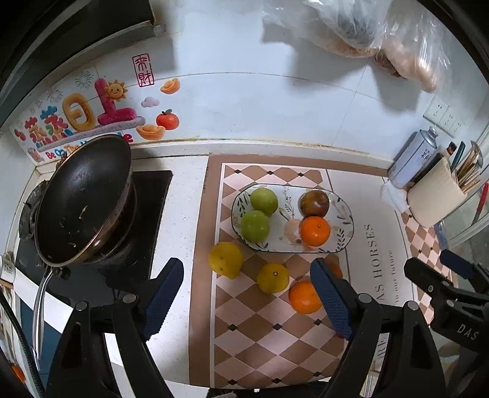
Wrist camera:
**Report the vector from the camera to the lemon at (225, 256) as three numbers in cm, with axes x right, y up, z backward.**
-3.4, -8.2, -30.8

